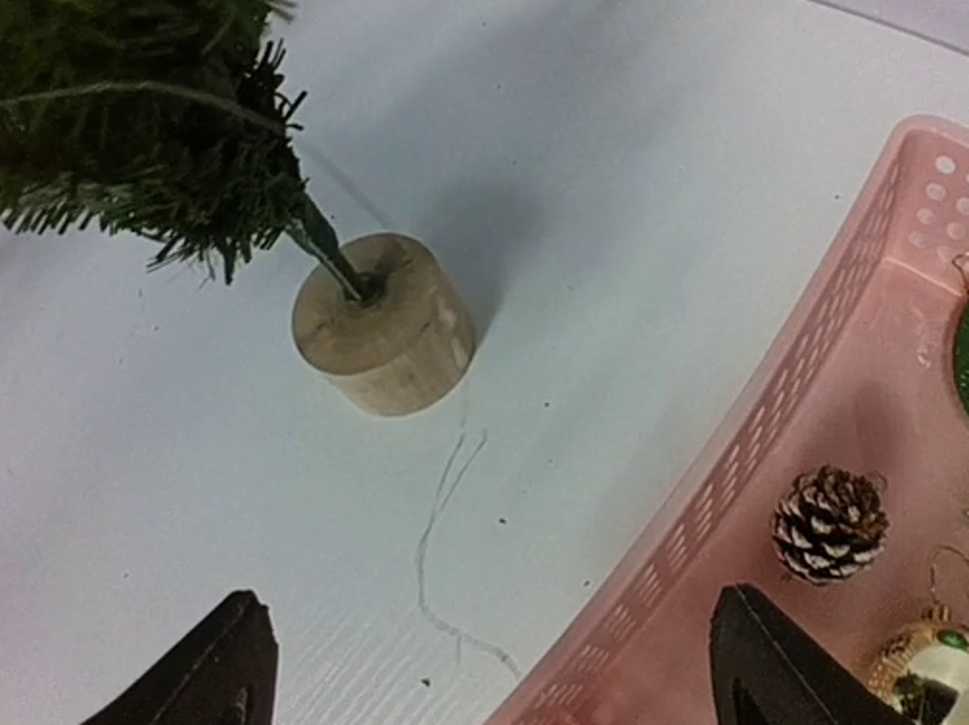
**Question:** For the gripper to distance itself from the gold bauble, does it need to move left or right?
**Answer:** Left.

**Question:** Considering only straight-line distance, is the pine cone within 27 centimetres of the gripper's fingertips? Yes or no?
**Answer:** Yes.

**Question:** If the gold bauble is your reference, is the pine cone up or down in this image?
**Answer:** Up.

